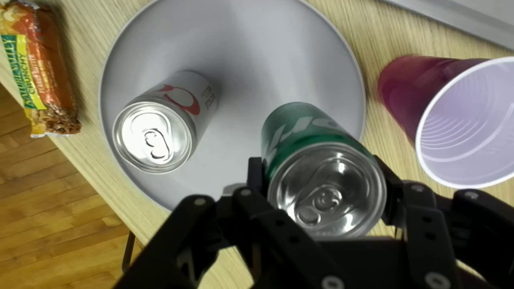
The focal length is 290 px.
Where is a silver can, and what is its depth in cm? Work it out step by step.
Pixel: (161, 123)
Edges: (140, 95), (194, 149)
Size in pixels = √((194 - 140)² + (149 - 95)²) = 76 px
True size ≈ 5.1 cm
Distance from the camera = focal length · true size / size in pixels = 290 · 5.1 / 76 = 19.5 cm
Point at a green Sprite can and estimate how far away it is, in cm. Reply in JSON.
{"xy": [323, 176], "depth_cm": 13.7}
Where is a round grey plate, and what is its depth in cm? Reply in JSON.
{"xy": [265, 46], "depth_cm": 27.6}
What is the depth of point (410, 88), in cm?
22.6
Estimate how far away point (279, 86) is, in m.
0.293
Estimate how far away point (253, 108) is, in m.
0.303
